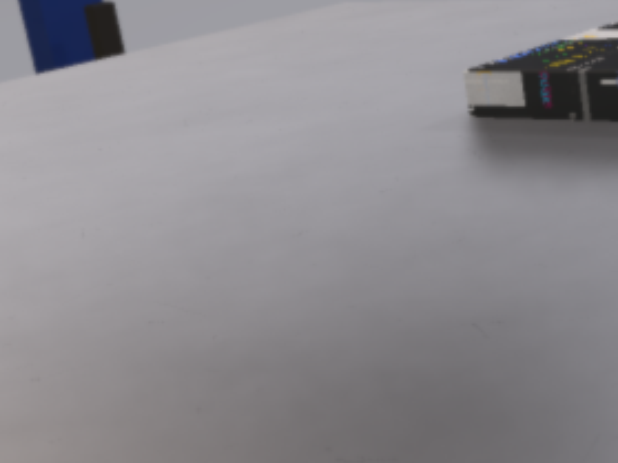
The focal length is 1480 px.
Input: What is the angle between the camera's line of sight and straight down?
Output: approximately 76 degrees
